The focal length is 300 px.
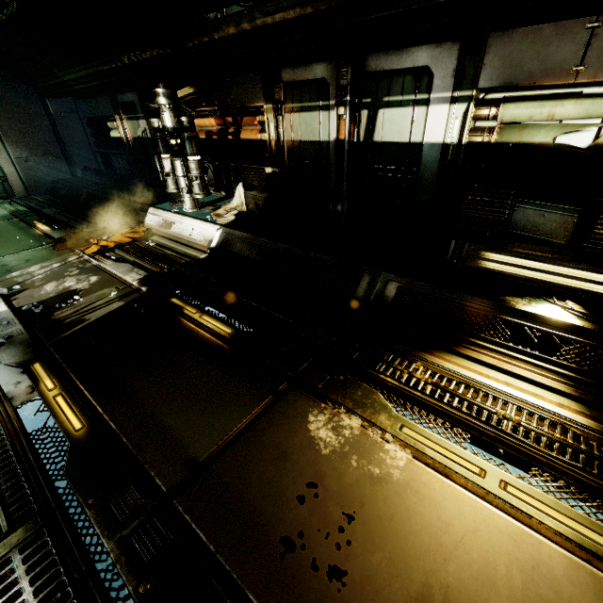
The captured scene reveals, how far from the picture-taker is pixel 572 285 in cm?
339

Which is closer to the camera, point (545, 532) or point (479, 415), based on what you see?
point (545, 532)

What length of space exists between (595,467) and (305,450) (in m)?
2.16

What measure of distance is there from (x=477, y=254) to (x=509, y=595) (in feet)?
11.0

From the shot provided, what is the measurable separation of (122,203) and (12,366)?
6417 millimetres

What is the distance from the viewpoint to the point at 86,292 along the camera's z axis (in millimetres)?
4910

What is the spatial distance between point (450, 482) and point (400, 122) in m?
5.02

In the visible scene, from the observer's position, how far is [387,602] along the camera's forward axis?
1.69 m

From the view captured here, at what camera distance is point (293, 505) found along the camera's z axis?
2.12 m

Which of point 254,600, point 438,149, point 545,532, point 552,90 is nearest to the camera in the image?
point 254,600

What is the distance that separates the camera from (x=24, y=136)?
1107cm

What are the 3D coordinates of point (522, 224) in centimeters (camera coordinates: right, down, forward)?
(271, -94, 370)

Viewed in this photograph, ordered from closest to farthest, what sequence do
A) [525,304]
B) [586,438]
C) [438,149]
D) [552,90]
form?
[586,438] → [525,304] → [552,90] → [438,149]

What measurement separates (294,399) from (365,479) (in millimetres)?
927

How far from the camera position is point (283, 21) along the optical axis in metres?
4.18

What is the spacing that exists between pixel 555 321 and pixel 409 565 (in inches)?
107

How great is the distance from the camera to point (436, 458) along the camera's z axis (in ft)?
7.62

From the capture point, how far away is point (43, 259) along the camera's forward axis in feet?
20.3

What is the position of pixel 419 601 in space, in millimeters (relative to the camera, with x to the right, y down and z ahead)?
(662, 1680, 1688)

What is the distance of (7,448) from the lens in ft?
8.45

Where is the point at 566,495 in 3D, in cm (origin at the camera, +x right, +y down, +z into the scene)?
(376, 274, 427)

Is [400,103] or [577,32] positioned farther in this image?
[400,103]

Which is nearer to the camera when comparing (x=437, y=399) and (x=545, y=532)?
(x=545, y=532)
